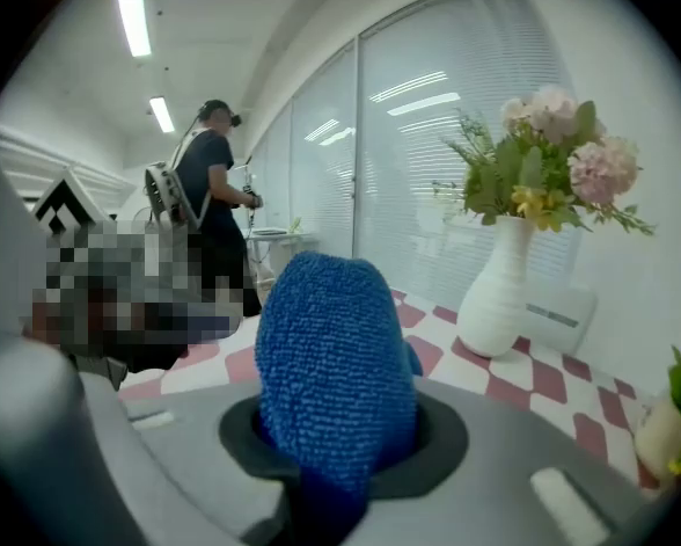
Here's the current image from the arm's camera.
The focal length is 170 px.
Q1. From the camera, how far is the spot at (308, 121)?
A. 139.5 centimeters
B. 275.0 centimeters
A1. A. 139.5 centimeters

Q2. Estimate the camera's range to the spot at (489, 326).
A. 143.3 centimeters
B. 73.0 centimeters
C. 37.2 centimeters
D. 18.9 centimeters
A2. D. 18.9 centimeters

Q3. dist the spot at (308, 121) to the white vase @ (506, 292)?
A. 46.7 centimeters
B. 22.6 centimeters
C. 200.0 centimeters
D. 96.6 centimeters
A3. C. 200.0 centimeters

Q4. what is distance of the white vase @ (506, 292) to the camera
A. 39.7 centimeters
B. 17.5 centimeters
C. 11.7 centimeters
D. 26.4 centimeters
A4. B. 17.5 centimeters

Q5. How far off is the spot at (493, 221) from whoever took this picture?
A. 11.1 centimeters
B. 75.8 centimeters
C. 39.9 centimeters
D. 21.0 centimeters
A5. D. 21.0 centimeters

Q6. From the spot at (493, 221), how far is the spot at (353, 218)?
A. 97.9 centimeters
B. 66.7 centimeters
C. 45.5 centimeters
A6. A. 97.9 centimeters

